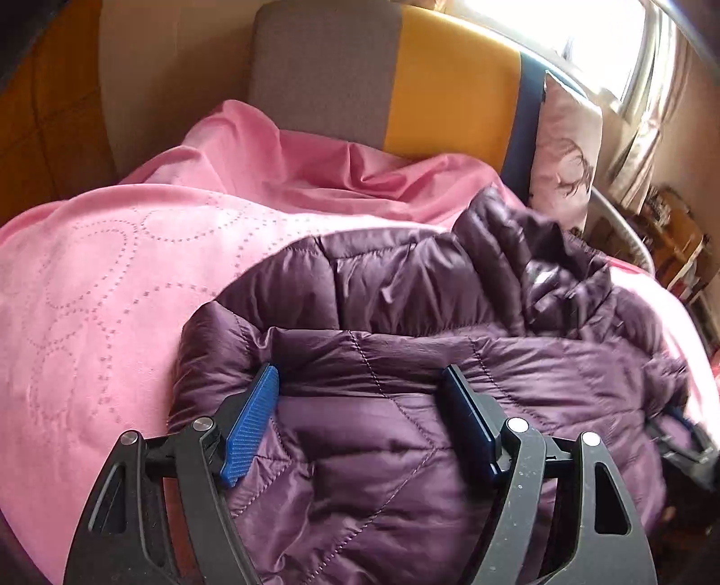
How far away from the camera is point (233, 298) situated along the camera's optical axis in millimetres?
119

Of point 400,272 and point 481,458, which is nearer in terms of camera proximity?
point 481,458

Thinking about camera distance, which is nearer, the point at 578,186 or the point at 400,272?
the point at 400,272

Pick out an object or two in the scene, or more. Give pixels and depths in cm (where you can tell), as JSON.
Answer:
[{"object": "quilted purple puffer jacket", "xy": [450, 293], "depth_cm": 13.2}, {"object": "pink bedspread", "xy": [113, 270]}]

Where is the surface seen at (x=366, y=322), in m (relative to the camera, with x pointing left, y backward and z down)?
(-0.003, -0.120, 0.008)

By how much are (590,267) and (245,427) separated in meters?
0.26

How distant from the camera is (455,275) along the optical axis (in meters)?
0.14

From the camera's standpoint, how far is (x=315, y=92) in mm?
516

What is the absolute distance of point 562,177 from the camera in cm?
59.2

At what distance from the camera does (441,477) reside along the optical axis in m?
0.08

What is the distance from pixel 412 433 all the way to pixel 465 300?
73 millimetres

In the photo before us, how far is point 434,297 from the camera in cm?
12.9

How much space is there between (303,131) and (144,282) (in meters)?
0.59

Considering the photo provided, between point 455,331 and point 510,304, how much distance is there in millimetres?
40

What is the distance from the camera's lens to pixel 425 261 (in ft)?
0.46

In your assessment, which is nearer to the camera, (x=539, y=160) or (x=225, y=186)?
(x=225, y=186)

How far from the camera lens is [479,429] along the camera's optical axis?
75mm

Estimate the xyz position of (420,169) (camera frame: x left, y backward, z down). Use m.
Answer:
(-0.143, -0.586, -0.314)
